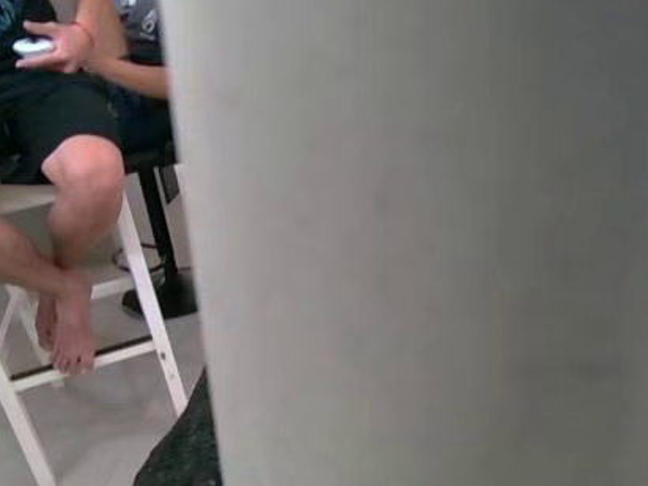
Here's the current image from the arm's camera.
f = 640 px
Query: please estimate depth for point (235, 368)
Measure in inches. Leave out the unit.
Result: 2.5
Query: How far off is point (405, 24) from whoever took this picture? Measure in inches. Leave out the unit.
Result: 1.9
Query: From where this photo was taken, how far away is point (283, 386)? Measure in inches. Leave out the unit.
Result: 2.4
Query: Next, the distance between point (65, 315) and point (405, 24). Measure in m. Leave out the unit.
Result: 1.153
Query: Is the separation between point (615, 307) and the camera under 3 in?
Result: Yes.
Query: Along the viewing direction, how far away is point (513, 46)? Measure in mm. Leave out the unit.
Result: 47
